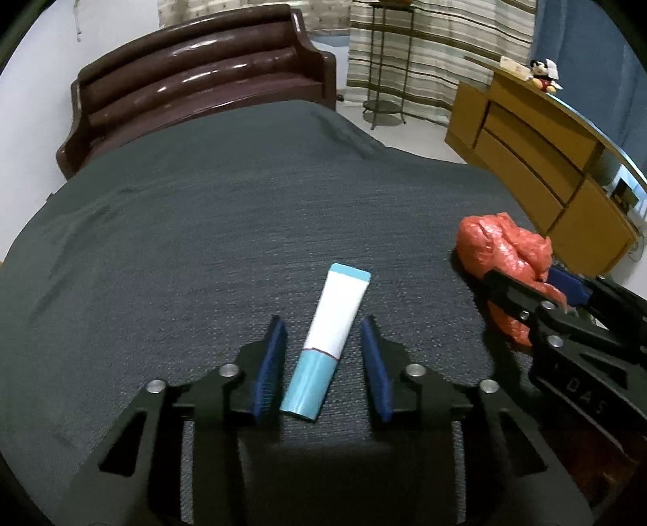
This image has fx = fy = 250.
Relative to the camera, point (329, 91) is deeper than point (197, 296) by 1189 mm.
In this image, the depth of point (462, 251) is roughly 143 mm.
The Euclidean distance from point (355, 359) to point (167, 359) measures 103 mm.
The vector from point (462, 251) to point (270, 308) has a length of 123 mm.
